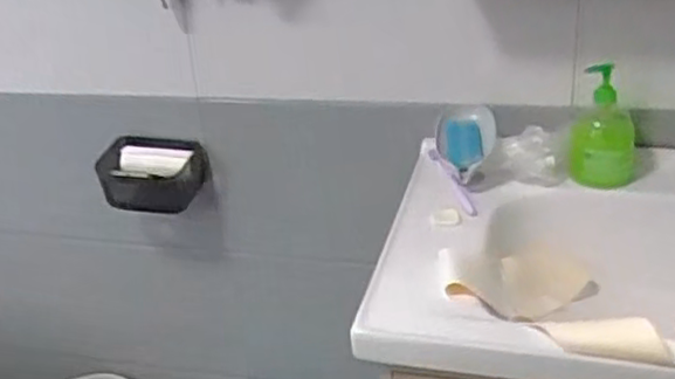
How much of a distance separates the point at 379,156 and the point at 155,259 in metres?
0.450

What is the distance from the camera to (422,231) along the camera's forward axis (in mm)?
968

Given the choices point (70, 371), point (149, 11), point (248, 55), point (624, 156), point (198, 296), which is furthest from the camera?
point (70, 371)

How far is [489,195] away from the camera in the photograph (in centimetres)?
105.0

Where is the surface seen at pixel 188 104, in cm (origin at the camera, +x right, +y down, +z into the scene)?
(-22.2, -12.7, 118.7)

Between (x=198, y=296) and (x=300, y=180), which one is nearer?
(x=300, y=180)

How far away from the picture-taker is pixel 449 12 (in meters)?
1.306

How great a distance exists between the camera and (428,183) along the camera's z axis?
3.471 feet

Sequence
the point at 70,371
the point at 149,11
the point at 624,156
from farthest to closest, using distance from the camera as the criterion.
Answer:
the point at 70,371 → the point at 149,11 → the point at 624,156

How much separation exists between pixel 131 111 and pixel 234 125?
6.33 inches

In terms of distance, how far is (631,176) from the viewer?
3.359 ft

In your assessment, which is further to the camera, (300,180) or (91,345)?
(91,345)

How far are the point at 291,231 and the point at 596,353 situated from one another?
676 mm

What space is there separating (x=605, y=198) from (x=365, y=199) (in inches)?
16.48

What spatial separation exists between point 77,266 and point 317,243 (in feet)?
1.487

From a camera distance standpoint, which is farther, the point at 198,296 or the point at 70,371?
the point at 70,371

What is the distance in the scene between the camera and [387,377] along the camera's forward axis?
0.832m

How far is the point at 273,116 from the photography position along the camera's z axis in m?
1.174

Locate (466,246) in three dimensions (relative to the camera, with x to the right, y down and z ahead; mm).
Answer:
(155, 68, 952)

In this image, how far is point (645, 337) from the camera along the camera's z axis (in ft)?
2.459

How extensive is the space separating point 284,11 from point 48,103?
423 millimetres

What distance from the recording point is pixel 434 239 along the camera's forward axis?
0.951 metres

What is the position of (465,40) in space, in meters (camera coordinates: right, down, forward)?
(0.224, -0.262, 1.388)
